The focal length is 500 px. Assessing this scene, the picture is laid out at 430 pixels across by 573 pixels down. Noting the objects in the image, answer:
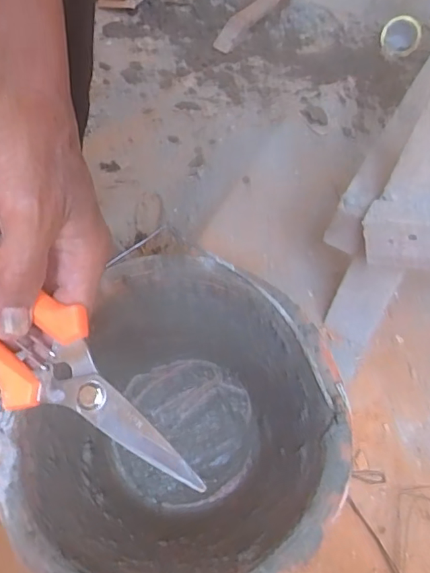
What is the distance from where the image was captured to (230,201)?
2.088 ft

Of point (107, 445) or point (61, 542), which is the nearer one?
point (61, 542)

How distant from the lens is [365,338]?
0.614 m

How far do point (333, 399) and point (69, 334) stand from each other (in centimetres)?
20.6

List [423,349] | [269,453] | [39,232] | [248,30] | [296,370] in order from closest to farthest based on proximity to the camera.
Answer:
[39,232] → [296,370] → [269,453] → [423,349] → [248,30]

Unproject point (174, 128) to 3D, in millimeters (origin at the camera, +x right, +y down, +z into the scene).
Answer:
(-69, -266, 823)

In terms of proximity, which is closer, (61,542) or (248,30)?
(61,542)

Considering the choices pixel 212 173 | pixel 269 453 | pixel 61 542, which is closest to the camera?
pixel 61 542

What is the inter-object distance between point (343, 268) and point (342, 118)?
0.910 feet

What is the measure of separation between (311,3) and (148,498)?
1.060 metres

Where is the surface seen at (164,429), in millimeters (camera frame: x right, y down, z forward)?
(-52, 145, 512)

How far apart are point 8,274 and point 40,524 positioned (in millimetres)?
210

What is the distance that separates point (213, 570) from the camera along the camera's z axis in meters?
0.359

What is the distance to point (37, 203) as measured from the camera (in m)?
0.225

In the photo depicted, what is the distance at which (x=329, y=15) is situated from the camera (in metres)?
1.060

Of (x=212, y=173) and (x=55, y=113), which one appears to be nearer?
(x=55, y=113)

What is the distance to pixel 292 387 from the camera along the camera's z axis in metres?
0.413

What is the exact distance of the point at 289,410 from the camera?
0.427 m

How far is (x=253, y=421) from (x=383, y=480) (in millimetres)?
152

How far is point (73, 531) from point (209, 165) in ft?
1.717

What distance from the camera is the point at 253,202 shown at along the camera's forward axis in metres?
0.654

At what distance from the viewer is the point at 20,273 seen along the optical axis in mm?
231

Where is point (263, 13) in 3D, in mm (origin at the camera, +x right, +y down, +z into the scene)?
(101, -564, 1001)
